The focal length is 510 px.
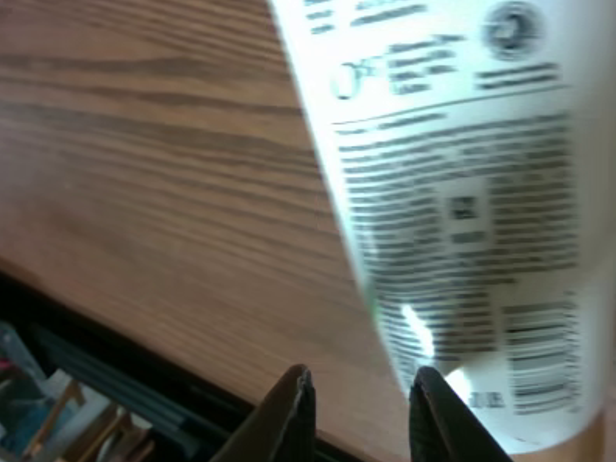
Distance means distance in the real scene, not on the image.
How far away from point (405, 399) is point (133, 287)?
154 millimetres

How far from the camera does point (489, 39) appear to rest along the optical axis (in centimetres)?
7.6

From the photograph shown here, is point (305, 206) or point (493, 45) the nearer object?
point (493, 45)

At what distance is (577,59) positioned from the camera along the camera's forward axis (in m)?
0.08

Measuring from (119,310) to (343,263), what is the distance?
7.21 inches

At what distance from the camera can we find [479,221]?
93 millimetres

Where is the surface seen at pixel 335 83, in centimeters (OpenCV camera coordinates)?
(0.5, -2.6, 8.8)

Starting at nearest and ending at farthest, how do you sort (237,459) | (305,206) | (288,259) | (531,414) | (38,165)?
(237,459)
(531,414)
(305,206)
(288,259)
(38,165)

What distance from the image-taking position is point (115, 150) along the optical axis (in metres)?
0.20

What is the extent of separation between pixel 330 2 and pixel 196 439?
0.29 m

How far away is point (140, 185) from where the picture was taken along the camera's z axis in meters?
0.21

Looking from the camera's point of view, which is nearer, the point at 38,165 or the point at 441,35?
the point at 441,35

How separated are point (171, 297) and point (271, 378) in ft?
0.21

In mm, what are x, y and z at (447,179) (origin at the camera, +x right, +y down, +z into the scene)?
(26, -9, 90)

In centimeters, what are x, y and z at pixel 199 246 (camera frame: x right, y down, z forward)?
(-4.4, 0.6, 21.5)

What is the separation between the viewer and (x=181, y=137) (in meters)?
0.18

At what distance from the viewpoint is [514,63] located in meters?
0.08

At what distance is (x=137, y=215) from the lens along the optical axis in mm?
227

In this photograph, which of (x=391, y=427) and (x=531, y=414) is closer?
(x=531, y=414)

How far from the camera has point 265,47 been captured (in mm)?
135

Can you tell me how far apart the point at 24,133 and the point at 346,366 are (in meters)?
0.17

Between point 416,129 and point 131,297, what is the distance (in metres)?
0.23

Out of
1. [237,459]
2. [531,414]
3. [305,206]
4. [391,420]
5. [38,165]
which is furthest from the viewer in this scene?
[38,165]
